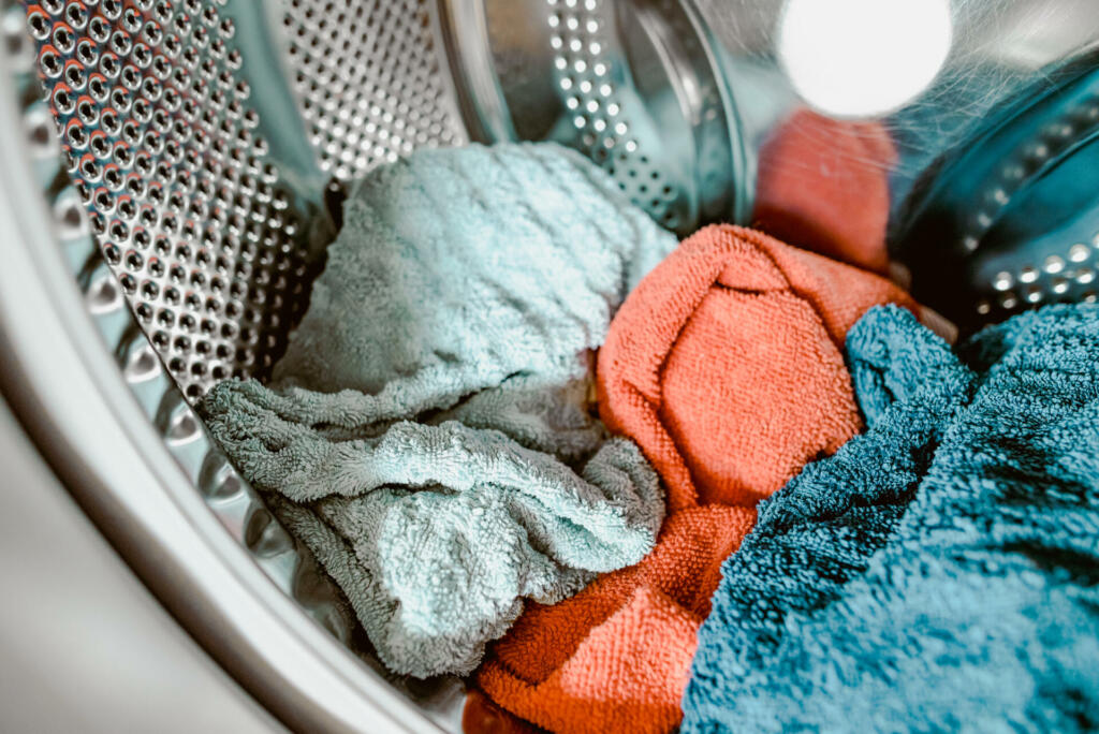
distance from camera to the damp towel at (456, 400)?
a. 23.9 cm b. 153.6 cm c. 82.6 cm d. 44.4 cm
d
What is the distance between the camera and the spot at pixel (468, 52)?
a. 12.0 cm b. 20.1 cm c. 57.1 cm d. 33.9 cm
c
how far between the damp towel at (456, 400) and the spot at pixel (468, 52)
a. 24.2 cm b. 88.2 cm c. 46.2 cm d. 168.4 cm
a
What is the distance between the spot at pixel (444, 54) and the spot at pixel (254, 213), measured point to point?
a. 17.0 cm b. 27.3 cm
a
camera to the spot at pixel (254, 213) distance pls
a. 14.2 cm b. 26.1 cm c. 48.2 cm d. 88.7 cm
c
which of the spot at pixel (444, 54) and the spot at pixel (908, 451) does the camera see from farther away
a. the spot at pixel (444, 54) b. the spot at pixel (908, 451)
a
